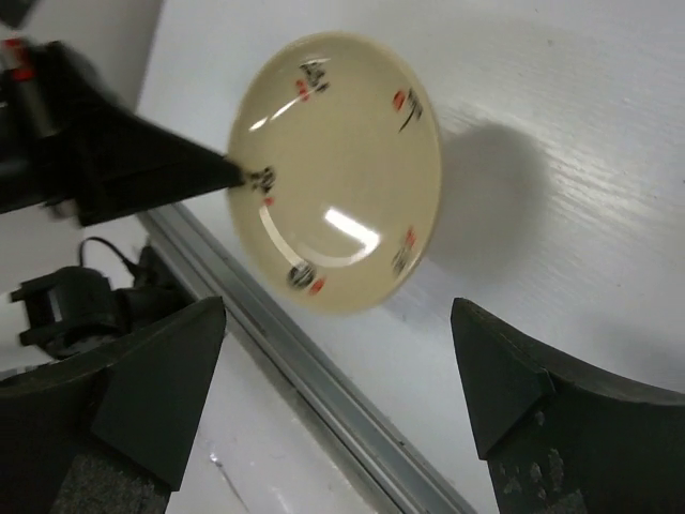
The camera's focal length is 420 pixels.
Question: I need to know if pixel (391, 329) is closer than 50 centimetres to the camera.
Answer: yep

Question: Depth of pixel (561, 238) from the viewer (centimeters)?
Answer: 24.6 centimetres

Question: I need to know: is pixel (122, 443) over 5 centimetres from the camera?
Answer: yep

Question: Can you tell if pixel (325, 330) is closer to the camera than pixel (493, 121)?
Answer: nope

